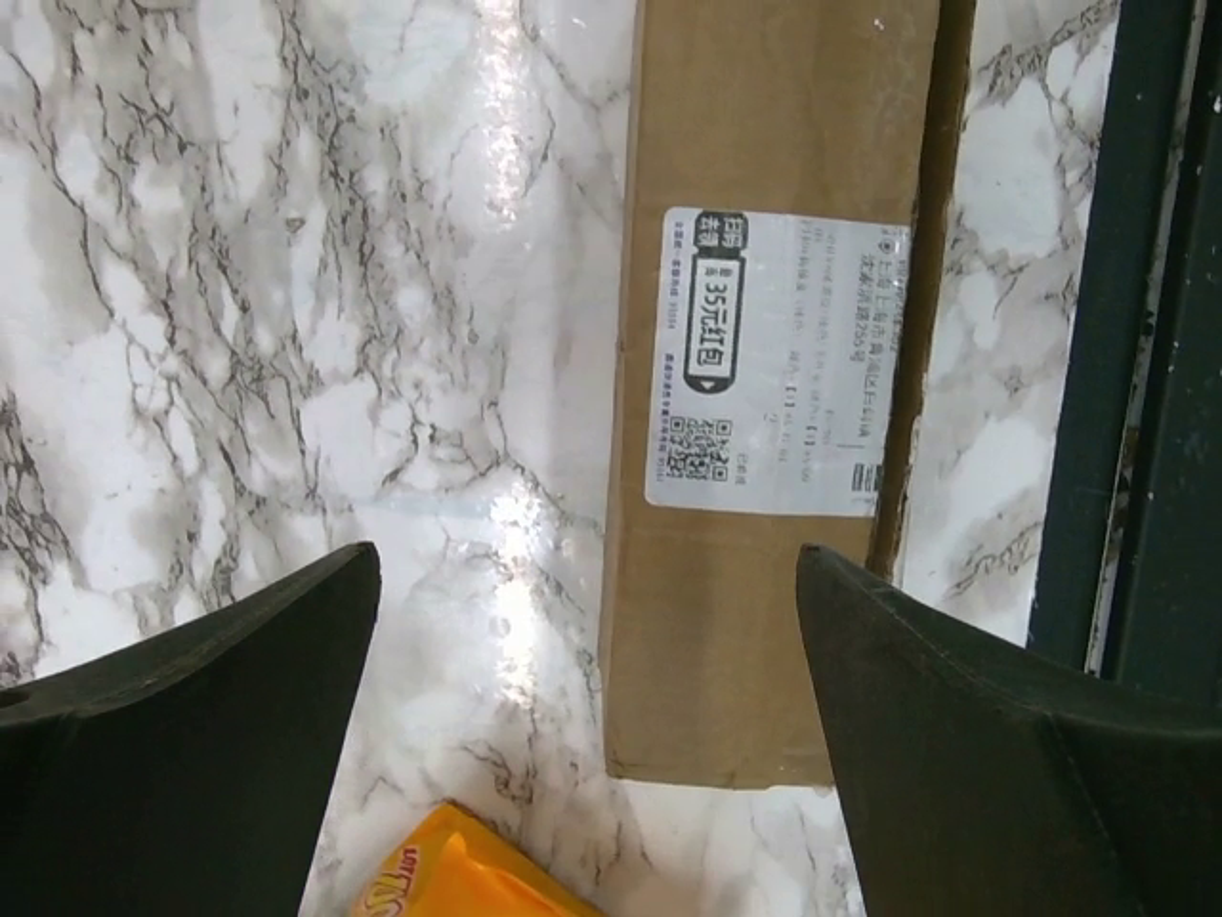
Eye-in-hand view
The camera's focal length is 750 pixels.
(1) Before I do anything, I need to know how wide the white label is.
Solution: roughly 6.3 cm
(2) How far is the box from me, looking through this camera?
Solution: roughly 20.0 cm
